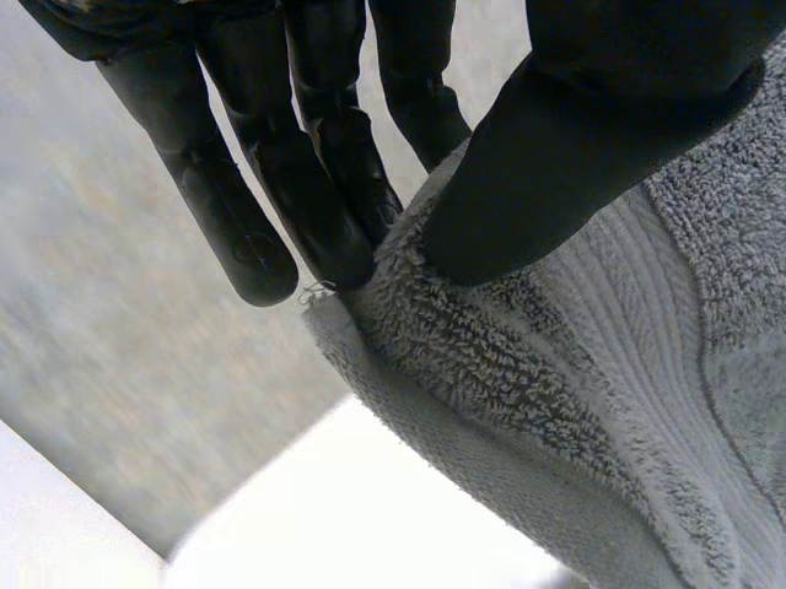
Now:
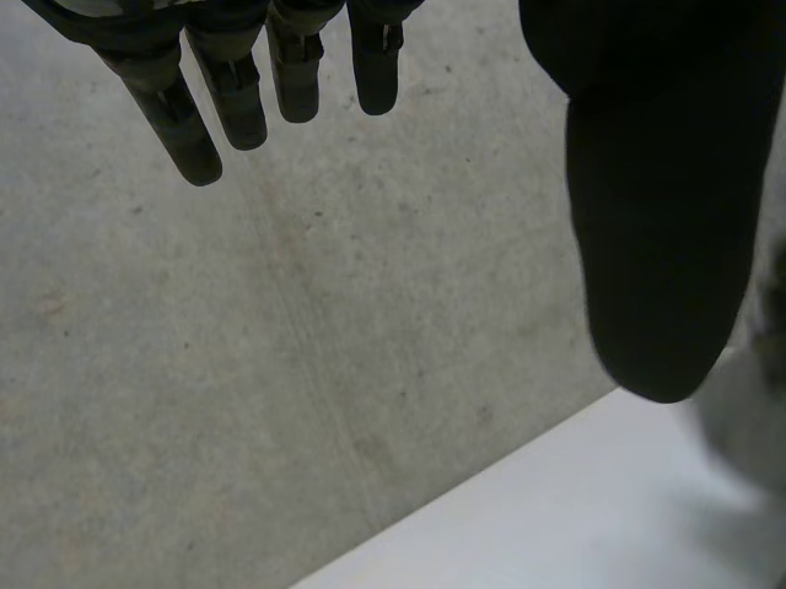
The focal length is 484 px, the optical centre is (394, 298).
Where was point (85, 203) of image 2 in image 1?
[170, 177]
